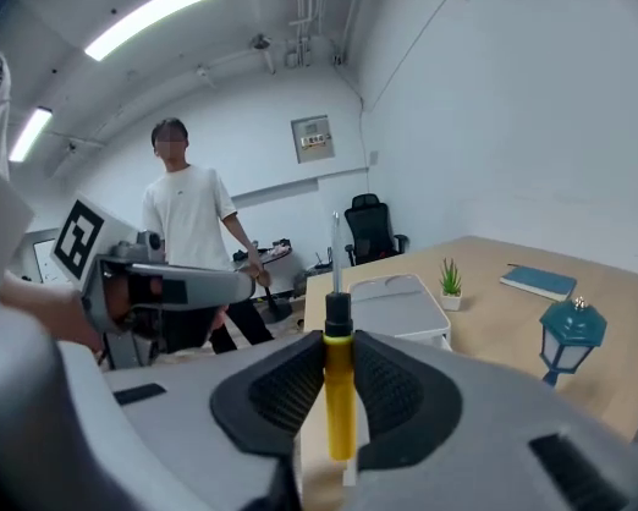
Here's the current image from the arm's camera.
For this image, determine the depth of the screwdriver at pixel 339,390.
approx. 104 mm
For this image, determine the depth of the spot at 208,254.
approx. 905 mm
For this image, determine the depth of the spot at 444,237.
approx. 1183 mm
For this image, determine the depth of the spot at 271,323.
approx. 2008 mm
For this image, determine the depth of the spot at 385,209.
approx. 2034 mm
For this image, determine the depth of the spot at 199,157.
approx. 2028 mm
